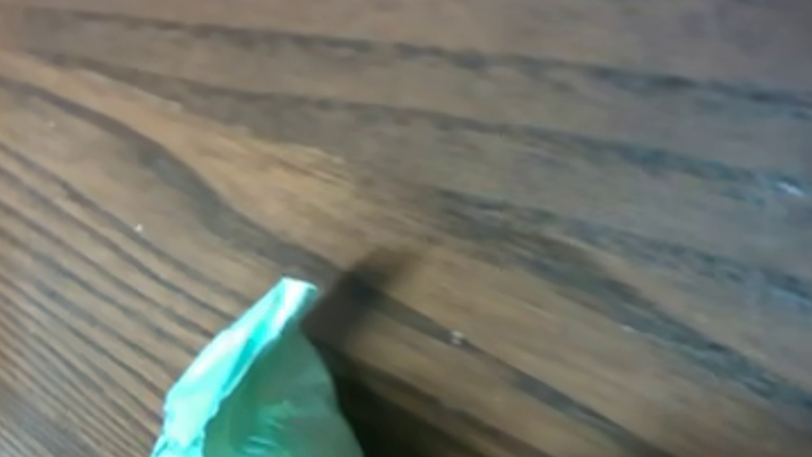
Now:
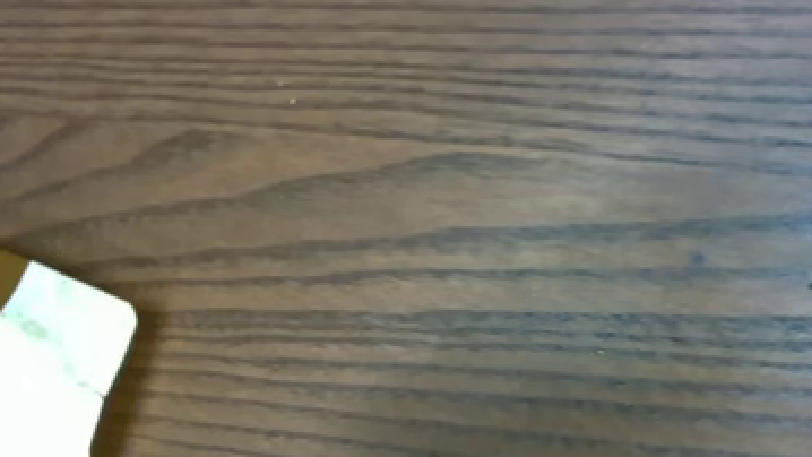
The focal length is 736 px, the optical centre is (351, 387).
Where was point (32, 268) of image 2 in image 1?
out of view
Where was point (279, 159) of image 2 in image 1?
out of view
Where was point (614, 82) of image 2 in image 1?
out of view
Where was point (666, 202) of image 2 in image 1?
out of view
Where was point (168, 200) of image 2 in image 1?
out of view
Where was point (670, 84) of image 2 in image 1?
out of view
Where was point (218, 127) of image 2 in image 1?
out of view
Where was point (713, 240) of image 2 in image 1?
out of view
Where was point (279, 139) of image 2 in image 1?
out of view
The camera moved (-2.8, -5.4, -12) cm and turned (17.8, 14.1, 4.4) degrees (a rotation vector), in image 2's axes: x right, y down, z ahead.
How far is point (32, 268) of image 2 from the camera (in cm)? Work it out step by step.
Same point in image 1: out of view, so can't triangulate
Depth by eye: about 22.4 cm
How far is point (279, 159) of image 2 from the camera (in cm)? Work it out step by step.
Same point in image 1: out of view, so can't triangulate
Depth by eye: about 20.7 cm
